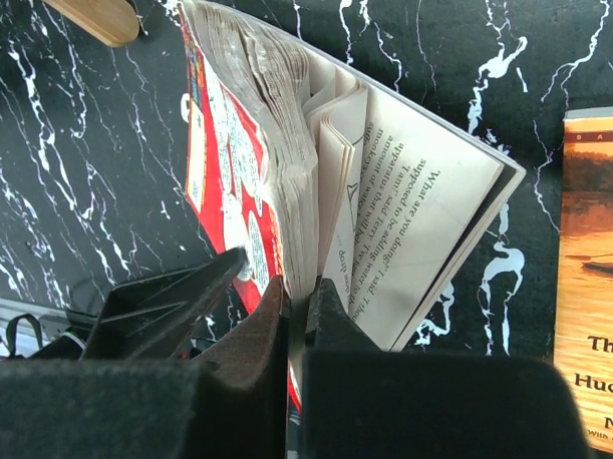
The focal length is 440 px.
[request] Please report the distance between the lens and the surface at column 171, row 120. (in inches) No need to be exact. Just the number.
[reply] 12
[request] Let me know whether the surface at column 367, row 201 is farther from the camera than 13 inches.
[reply] no
[request] Which lies at a shorter distance from the camera: the surface at column 479, row 223 or the surface at column 508, row 280?
[reply] surface at column 479, row 223
